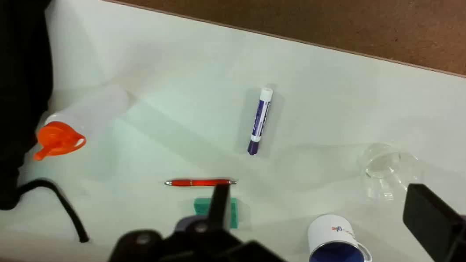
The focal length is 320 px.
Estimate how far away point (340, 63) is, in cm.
50.7
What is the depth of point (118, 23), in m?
0.495
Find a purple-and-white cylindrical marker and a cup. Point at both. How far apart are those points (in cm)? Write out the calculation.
Purple-and-white cylindrical marker: pixel (265, 96), depth ~ 51.5 cm
Cup: pixel (336, 249), depth ~ 58.3 cm
Offset in the image plane ~ 29.3 cm
Depth offset = 58.3 - 51.5 = 6.8 cm
Total distance = sqrt(offset in the image plane**2 + depth offset**2) = sqrt(29.3**2 + 6.8**2) = 30.1 cm
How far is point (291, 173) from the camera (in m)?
0.598
